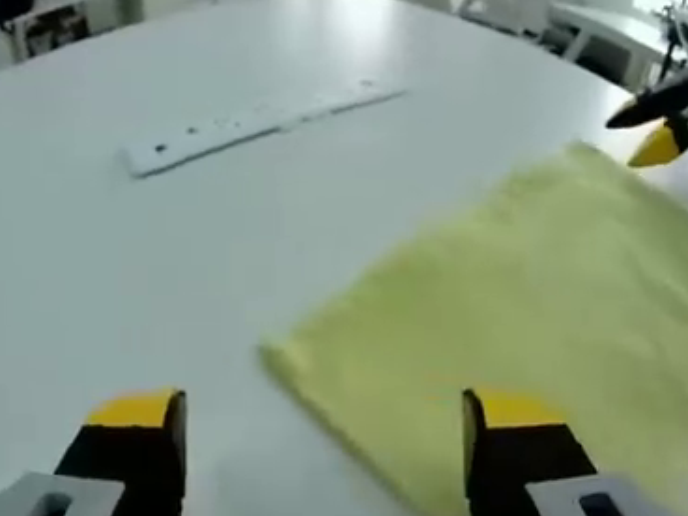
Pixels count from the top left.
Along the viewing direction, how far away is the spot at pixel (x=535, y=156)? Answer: 32.5 cm
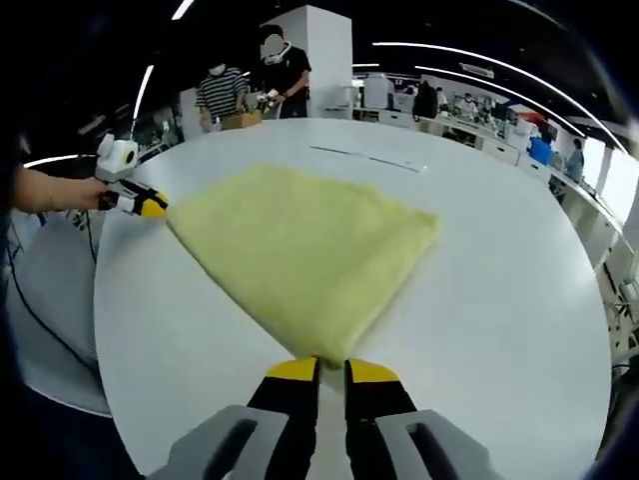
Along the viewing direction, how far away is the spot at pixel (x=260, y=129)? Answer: 84.7 cm
